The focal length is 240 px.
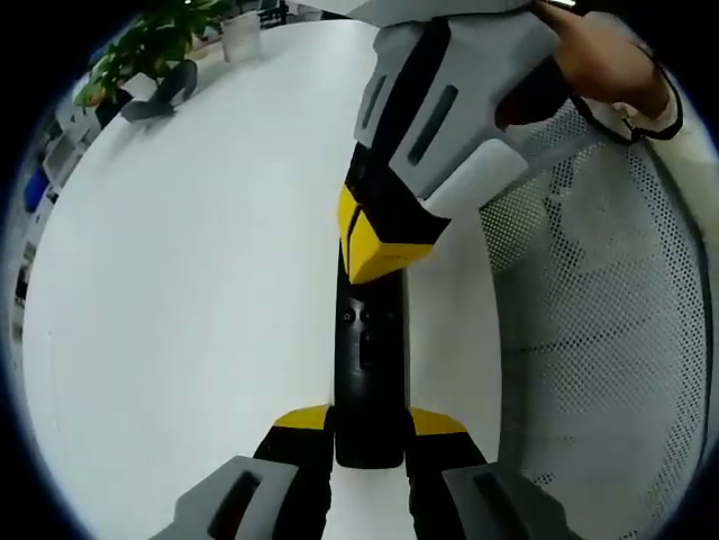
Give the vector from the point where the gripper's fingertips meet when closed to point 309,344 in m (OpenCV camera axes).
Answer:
(-0.033, -0.018, 0.010)

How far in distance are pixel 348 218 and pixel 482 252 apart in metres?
0.11

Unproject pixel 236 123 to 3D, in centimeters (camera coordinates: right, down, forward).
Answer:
(-15.9, -19.6, 19.6)

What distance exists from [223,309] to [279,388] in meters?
0.06

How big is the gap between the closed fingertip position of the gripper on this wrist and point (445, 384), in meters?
0.05

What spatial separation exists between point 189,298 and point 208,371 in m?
0.05

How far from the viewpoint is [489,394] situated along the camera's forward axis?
0.432 ft

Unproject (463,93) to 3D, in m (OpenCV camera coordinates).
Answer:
(0.023, -0.047, 0.040)

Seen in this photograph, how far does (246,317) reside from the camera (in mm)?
135

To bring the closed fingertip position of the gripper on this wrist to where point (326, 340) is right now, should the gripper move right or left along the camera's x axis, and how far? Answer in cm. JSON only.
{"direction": "left", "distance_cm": 2.3}

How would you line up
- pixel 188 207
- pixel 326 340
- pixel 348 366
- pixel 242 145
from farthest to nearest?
pixel 242 145 > pixel 188 207 > pixel 326 340 > pixel 348 366

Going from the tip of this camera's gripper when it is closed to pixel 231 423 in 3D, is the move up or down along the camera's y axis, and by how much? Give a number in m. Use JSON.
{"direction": "down", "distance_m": 0.034}

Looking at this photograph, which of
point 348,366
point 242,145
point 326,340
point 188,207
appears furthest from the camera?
point 242,145

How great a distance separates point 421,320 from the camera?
143 millimetres

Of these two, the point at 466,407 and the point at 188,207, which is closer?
the point at 466,407

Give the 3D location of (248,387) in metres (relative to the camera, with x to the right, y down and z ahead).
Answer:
(-0.074, 0.060, 0.122)

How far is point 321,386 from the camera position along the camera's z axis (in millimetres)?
127

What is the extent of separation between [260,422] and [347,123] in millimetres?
269

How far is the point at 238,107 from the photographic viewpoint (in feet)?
0.69

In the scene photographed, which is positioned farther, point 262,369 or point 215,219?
point 215,219

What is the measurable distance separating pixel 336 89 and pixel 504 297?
0.32m

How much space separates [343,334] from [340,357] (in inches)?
0.45

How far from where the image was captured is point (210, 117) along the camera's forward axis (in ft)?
0.67

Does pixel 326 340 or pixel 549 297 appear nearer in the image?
pixel 326 340

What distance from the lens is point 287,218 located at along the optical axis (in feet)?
0.52

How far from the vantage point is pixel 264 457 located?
0.06 meters

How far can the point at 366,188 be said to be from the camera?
3.53 inches
